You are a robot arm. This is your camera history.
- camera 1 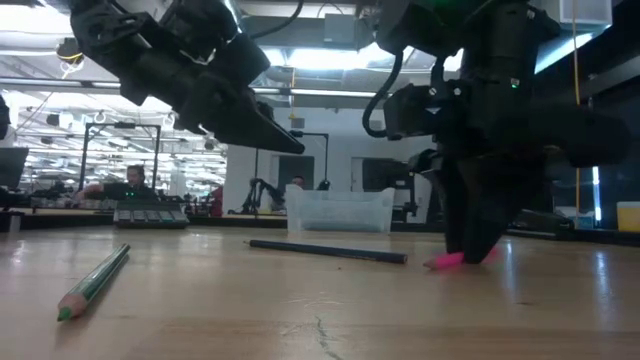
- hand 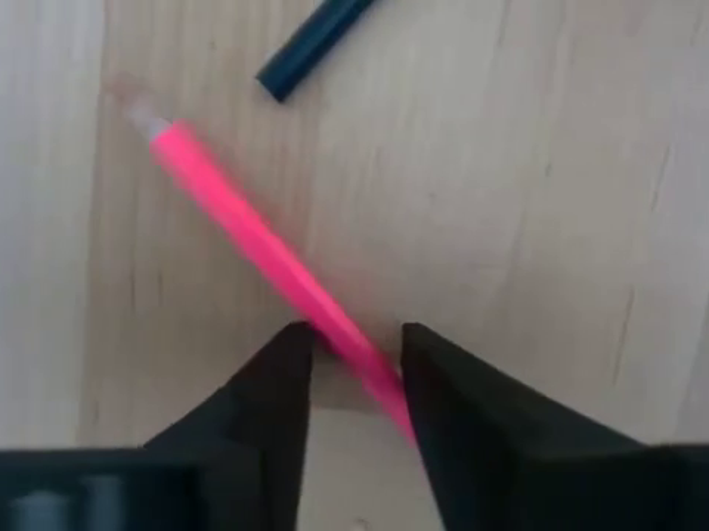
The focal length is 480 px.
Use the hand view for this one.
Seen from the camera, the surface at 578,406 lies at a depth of 10.6 cm.
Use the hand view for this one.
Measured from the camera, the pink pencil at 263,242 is 9.2 cm away.
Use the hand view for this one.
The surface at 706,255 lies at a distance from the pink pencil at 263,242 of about 9.1 cm.
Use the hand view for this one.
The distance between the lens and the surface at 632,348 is 10.5 cm.
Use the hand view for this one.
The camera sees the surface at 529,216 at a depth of 9.8 cm.
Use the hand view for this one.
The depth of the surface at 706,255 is 10.4 cm.
